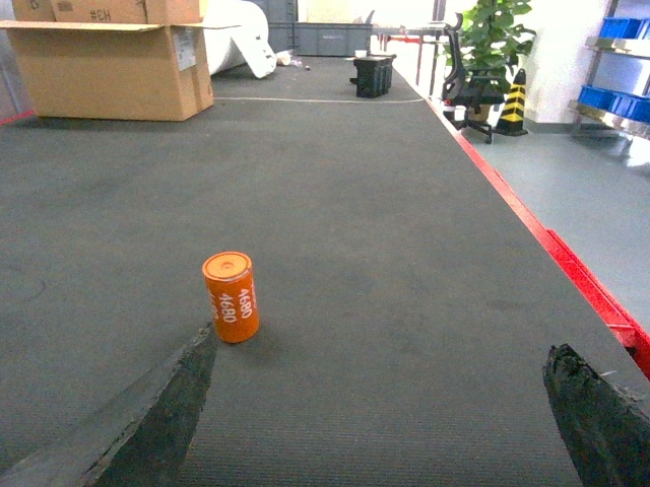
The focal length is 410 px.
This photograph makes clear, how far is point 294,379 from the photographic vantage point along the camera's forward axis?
1.214 feet

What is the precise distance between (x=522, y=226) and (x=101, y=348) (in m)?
0.59

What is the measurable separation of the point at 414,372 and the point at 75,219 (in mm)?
567

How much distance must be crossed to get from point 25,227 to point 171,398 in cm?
68.6

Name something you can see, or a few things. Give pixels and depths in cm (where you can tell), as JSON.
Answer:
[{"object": "orange cap", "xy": [231, 298], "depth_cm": 37.5}, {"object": "striped cone", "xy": [511, 101]}, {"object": "plant", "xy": [493, 37]}, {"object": "steel shelf", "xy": [602, 121]}]

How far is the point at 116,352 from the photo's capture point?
393 millimetres

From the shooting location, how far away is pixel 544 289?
0.49m

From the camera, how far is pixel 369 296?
475 mm

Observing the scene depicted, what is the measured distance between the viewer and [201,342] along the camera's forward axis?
93 mm

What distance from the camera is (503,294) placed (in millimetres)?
484

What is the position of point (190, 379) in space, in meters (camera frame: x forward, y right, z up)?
(0.086, -0.030, -0.027)

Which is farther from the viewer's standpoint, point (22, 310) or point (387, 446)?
point (22, 310)

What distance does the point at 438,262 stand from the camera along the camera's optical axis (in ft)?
1.79

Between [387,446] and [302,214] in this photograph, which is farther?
[302,214]

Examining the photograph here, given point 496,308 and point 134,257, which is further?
point 134,257

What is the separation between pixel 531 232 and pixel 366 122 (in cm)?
71.0

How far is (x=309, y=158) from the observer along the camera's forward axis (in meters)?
0.92

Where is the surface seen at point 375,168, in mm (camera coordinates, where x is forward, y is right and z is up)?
(865, 91, 177)
